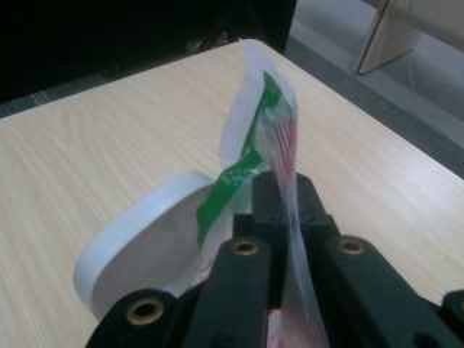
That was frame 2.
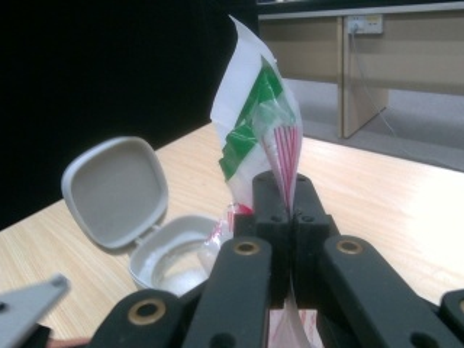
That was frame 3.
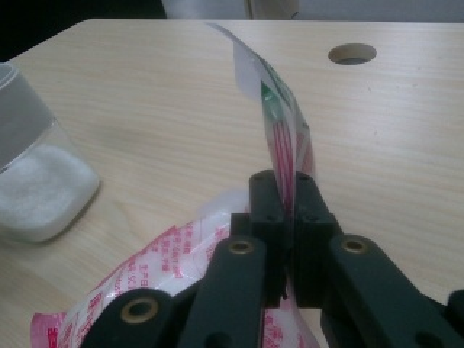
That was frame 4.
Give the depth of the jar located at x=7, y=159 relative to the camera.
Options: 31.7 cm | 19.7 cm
19.7 cm
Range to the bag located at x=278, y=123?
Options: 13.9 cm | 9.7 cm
9.7 cm
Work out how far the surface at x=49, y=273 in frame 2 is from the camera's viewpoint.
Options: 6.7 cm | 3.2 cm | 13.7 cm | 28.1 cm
28.1 cm
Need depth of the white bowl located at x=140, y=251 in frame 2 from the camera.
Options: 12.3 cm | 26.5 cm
12.3 cm
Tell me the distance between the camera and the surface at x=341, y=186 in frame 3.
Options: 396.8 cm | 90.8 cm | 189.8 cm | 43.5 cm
43.5 cm
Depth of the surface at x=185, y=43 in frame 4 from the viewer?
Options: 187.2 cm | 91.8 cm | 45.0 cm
45.0 cm
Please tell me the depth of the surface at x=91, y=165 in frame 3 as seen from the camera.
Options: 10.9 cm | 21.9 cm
21.9 cm
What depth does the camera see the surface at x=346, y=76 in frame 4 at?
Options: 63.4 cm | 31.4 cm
31.4 cm
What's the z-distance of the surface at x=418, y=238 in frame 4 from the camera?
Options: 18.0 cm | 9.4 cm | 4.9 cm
18.0 cm
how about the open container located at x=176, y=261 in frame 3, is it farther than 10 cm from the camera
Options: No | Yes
Yes
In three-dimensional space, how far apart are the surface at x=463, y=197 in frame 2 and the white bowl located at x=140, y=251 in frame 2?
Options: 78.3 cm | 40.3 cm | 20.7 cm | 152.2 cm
40.3 cm
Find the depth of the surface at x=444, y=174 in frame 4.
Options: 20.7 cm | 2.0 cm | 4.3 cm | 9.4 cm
20.7 cm
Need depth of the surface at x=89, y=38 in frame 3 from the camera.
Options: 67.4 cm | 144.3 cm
67.4 cm
